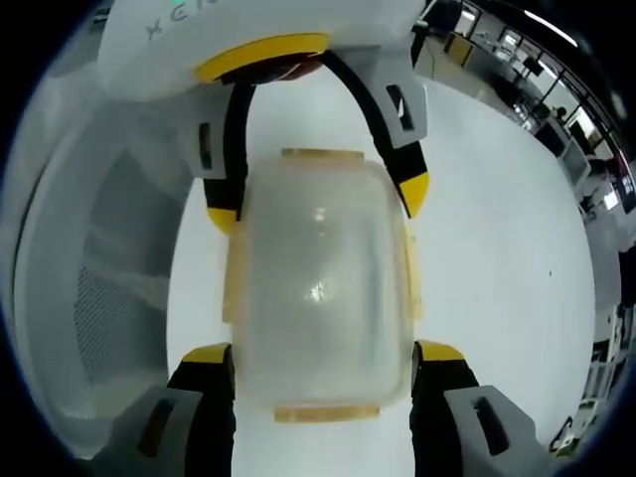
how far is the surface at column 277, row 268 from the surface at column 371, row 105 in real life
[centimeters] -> around 13.3 cm
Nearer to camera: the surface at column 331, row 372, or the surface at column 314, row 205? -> the surface at column 331, row 372
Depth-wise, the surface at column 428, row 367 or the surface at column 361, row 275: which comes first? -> the surface at column 428, row 367
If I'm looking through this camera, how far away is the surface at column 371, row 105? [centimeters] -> around 7.9 cm
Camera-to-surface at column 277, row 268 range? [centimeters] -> around 16.6 cm
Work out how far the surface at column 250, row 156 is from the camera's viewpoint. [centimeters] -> around 22.9 cm
